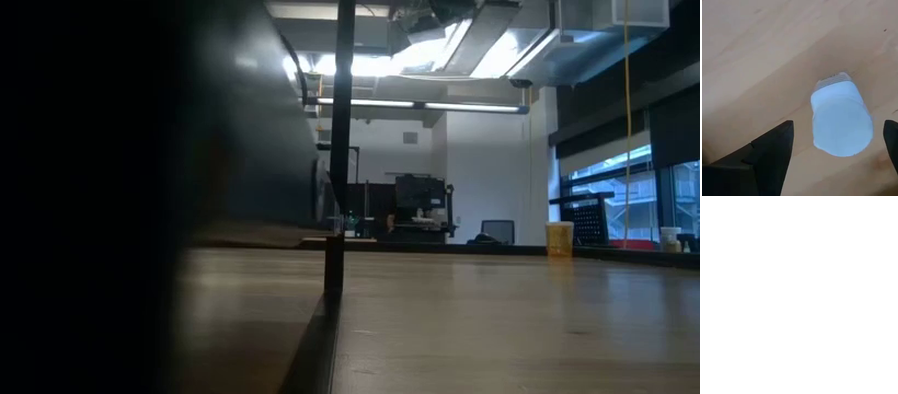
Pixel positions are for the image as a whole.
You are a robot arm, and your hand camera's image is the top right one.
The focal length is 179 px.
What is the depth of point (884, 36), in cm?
17.5
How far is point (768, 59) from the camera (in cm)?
18.8
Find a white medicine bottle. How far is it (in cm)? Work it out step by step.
Position in the image: (841, 124)
Opposite edges: (812, 116), (868, 112)
Apparent size = √((868 − 812)² + (116 − 112)²) = 56 px
Actual size ≈ 3.6 cm
Depth = focal length × actual size / apparent size = 179 × 3.6 / 56 = 11.5 cm
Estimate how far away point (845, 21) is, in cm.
17.4
